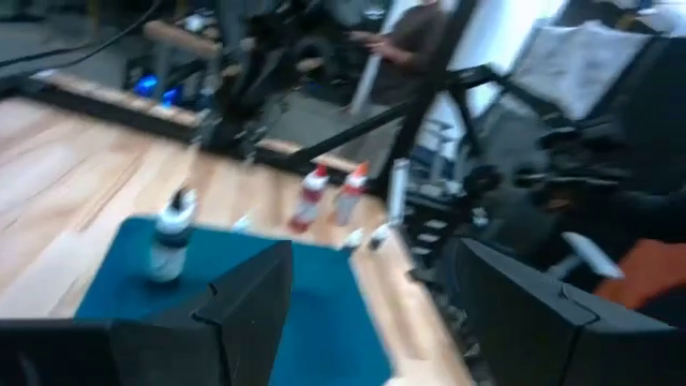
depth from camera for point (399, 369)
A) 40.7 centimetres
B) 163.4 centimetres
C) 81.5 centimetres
A) 40.7 centimetres
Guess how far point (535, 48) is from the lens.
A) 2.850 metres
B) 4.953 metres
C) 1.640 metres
A) 2.850 metres
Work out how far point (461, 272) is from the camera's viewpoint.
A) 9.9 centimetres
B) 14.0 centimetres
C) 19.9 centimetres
A) 9.9 centimetres
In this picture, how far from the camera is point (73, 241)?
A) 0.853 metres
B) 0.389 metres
B) 0.389 metres
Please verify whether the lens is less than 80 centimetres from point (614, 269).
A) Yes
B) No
B) No
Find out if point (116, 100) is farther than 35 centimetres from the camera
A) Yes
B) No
A) Yes
